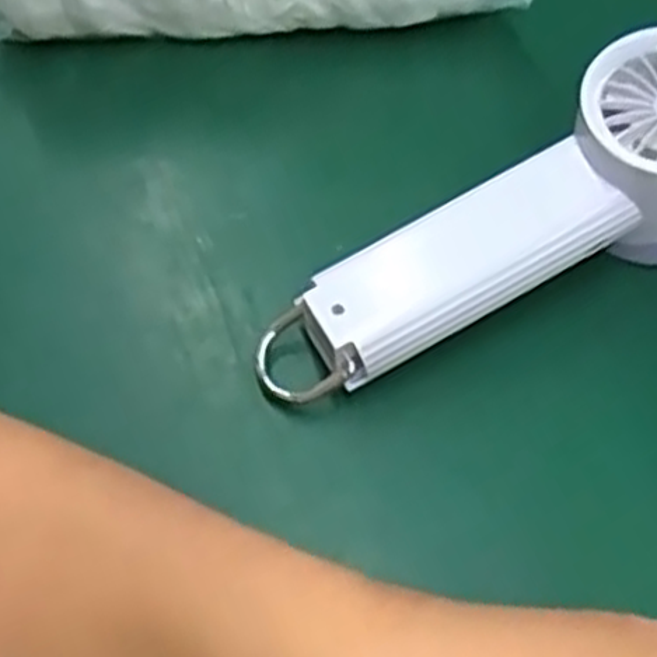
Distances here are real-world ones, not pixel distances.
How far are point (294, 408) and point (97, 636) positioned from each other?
0.415ft

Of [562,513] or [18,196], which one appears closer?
[562,513]

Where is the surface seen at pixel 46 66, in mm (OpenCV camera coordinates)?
(-120, -112, 428)

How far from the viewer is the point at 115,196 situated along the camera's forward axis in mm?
390

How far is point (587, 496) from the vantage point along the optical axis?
343 millimetres

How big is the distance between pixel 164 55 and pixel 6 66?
0.07m

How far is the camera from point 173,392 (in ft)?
1.13

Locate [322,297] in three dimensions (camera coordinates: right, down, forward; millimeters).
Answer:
(-2, -10, 335)

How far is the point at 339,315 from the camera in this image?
33.2 centimetres

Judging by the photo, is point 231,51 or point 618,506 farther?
point 231,51

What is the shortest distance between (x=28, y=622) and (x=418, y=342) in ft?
0.51

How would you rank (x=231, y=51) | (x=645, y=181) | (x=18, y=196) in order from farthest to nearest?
(x=231, y=51), (x=18, y=196), (x=645, y=181)

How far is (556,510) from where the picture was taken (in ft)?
1.12

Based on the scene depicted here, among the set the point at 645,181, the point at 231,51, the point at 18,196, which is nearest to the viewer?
the point at 645,181

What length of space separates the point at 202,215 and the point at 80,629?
0.610ft

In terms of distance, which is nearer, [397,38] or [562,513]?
[562,513]

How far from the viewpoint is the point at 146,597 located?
0.22 m

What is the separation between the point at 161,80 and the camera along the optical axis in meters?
0.43

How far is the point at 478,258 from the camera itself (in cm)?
33.2

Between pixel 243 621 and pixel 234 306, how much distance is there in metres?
0.16

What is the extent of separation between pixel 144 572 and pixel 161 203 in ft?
0.63

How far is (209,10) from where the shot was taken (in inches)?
16.27

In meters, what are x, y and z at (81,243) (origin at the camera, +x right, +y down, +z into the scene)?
(-0.092, -0.032, 0.377)
